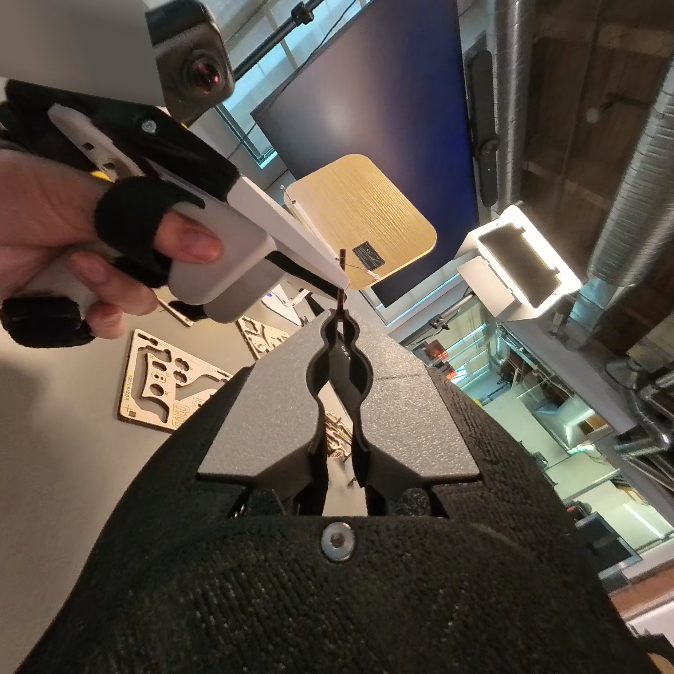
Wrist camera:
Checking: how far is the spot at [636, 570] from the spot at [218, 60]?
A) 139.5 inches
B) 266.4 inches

B)

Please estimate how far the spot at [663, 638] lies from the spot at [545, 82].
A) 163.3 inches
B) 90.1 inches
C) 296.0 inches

A)

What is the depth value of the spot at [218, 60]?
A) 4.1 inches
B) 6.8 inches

B)

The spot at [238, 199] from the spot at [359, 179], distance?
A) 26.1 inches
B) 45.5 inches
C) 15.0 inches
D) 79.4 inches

A)

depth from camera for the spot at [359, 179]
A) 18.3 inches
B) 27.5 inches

B)

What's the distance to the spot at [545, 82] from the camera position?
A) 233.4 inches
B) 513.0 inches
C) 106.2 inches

C)

